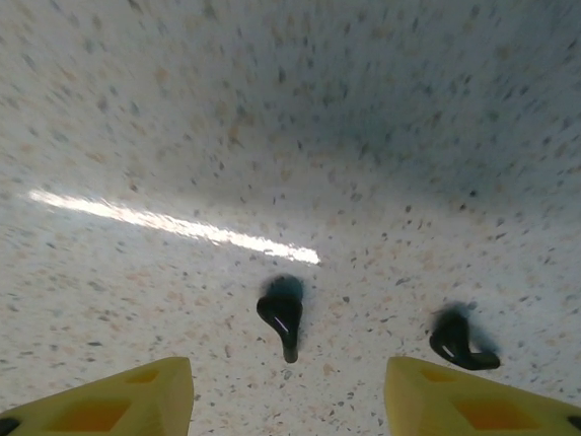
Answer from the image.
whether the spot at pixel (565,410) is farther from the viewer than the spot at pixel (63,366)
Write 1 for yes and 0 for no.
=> 0
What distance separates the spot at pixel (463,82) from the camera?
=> 116 mm.
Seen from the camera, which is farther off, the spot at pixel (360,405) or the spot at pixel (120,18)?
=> The spot at pixel (360,405) is further away.
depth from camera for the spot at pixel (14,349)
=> I'd estimate 159 mm.
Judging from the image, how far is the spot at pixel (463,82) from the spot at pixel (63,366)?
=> About 184 mm apart.
